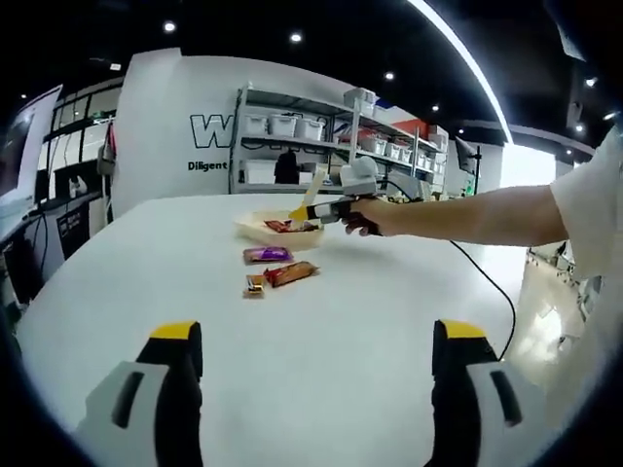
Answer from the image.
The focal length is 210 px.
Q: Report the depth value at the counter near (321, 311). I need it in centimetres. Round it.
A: 23 cm.
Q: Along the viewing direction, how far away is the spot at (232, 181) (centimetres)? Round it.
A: 231 cm.
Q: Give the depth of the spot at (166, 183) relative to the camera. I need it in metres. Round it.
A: 2.01 m.
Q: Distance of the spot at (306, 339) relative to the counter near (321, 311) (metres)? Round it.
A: 0.05 m.
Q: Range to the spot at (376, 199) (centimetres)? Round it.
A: 36 cm.
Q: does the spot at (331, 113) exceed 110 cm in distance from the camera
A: Yes.
